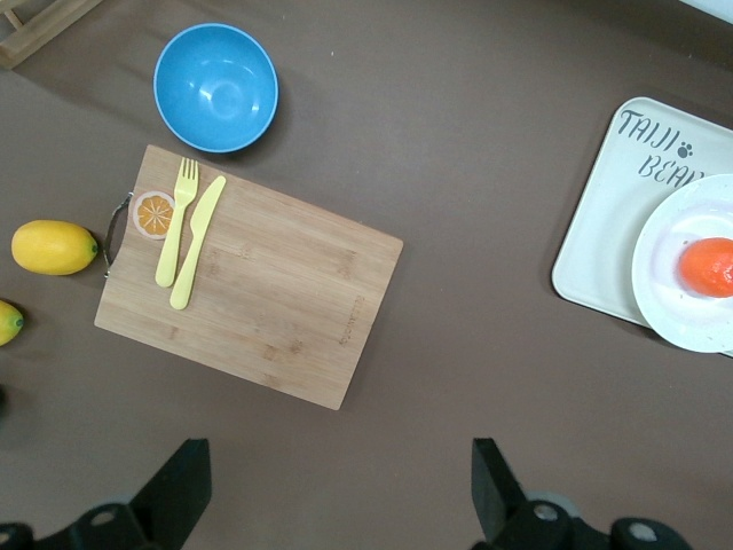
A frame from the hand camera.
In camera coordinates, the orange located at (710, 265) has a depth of 52.4 cm.
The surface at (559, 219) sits 56.7 cm from the camera.
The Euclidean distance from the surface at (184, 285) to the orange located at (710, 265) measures 63.6 cm.
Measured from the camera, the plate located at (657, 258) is 57.5 cm away.
